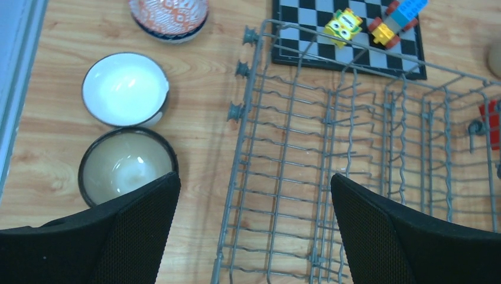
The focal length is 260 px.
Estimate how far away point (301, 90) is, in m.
0.47
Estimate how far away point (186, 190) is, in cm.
40.0
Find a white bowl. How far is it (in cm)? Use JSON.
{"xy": [125, 89], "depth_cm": 38.4}
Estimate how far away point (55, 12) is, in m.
0.42
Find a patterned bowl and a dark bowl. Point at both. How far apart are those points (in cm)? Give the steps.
Patterned bowl: pixel (168, 15), depth ≈ 41.6 cm
Dark bowl: pixel (127, 165), depth ≈ 36.9 cm
Difference across the image ≈ 24.8 cm
Depth difference = 41.6 - 36.9 = 4.7 cm
Distance = √(difference across the image² + depth difference²) = √(24.8² + 4.7²) = 25.2 cm
